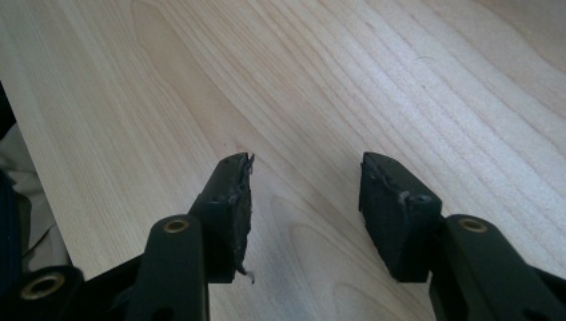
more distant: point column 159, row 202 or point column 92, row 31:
Point column 92, row 31.
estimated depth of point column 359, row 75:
0.125 m.
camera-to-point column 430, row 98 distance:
0.113 m.
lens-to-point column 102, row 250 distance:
0.166 m.
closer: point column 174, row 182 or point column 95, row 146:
Point column 174, row 182.
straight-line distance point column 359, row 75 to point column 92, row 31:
0.184 m.
